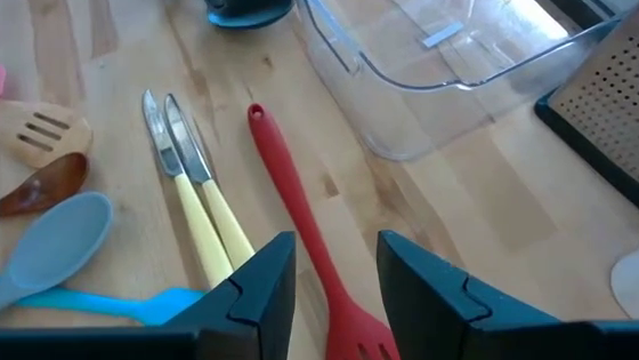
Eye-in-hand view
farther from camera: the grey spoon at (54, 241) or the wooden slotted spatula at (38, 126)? Farther: the wooden slotted spatula
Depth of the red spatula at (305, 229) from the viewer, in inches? I'd estimate 10.9 in.
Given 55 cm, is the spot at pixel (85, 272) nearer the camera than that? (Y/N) Y
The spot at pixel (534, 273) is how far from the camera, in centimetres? Looks like 26.0 cm.
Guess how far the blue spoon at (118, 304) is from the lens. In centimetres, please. It's 25.9 cm away.
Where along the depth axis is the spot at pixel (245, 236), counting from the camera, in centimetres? Approximately 28.1 cm.
